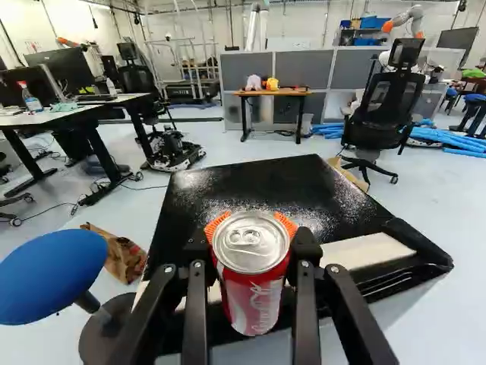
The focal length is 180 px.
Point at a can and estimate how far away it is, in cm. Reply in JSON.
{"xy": [250, 241], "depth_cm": 13.0}
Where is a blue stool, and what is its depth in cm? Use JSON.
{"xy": [48, 275], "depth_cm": 47.3}
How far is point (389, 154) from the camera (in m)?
2.408
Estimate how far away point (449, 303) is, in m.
0.936
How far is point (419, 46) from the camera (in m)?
1.165
